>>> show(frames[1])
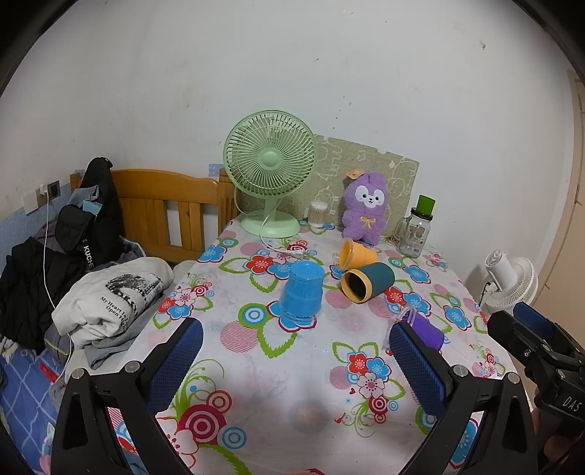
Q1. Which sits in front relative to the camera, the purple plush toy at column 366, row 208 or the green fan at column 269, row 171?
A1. The green fan.

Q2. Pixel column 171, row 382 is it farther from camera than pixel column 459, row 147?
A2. No.

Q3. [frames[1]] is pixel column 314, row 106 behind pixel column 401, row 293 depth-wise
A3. Yes.

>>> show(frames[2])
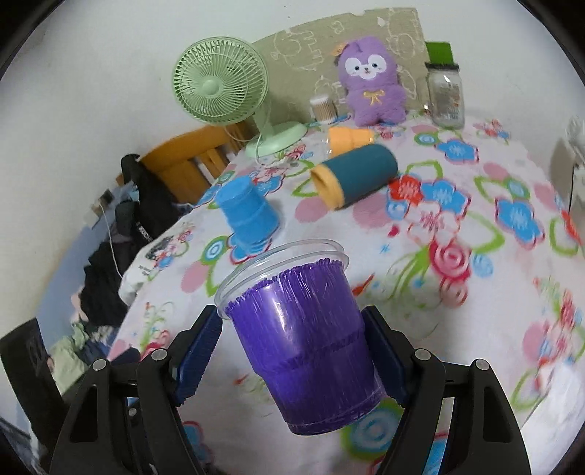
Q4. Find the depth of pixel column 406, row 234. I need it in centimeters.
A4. 22.3 cm.

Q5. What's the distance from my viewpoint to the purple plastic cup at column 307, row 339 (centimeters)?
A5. 8.6 cm.

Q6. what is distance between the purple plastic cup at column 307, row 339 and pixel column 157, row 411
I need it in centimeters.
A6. 6.3 cm.

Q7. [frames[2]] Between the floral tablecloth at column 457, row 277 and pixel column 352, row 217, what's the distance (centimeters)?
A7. 14.6 cm.

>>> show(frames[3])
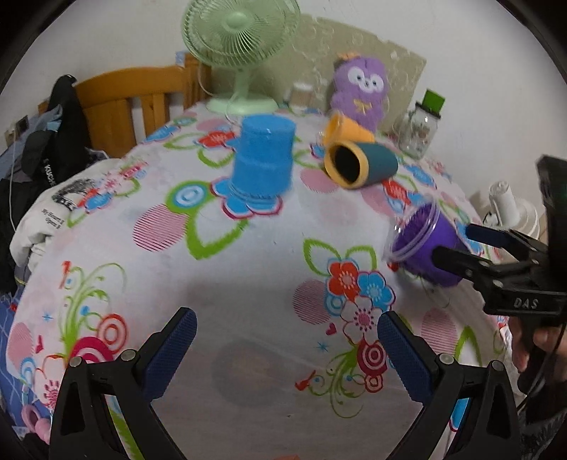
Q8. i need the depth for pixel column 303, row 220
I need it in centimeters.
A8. 22.0 cm.

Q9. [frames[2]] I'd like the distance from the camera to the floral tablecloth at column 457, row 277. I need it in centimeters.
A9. 17.0 cm.

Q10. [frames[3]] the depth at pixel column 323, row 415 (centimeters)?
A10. 11.1 cm.

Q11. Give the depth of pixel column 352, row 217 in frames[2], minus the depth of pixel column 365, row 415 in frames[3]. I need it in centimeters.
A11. 15.9 cm.

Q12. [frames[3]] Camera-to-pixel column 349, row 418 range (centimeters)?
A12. 11.0 cm.

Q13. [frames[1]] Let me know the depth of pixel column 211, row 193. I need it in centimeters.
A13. 68.8 cm.

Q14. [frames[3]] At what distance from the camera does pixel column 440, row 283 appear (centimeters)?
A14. 18.2 cm.

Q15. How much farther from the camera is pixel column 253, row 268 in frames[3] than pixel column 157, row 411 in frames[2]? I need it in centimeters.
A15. 13.0 cm.

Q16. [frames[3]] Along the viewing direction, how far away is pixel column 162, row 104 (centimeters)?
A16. 47.5 cm.

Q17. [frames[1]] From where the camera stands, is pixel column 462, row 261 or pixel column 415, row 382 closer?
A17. Pixel column 415, row 382.

